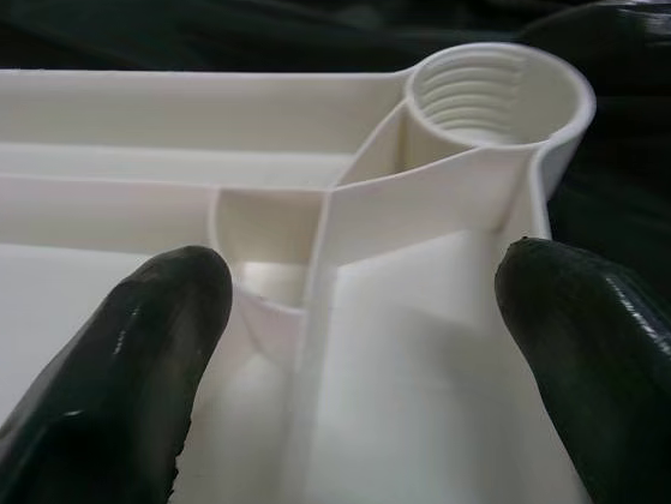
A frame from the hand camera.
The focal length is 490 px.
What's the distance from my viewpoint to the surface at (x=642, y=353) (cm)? The camera is 6.3 centimeters from the surface at (x=642, y=353).
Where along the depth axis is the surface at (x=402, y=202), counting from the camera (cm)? The surface at (x=402, y=202) sits about 13.4 centimeters away.
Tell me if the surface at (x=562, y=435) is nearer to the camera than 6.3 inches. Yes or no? yes
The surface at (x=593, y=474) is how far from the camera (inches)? 2.7 inches.
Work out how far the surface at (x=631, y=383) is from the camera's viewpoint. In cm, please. The depth is 6.3 centimeters.
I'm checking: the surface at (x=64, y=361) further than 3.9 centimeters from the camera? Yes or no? yes
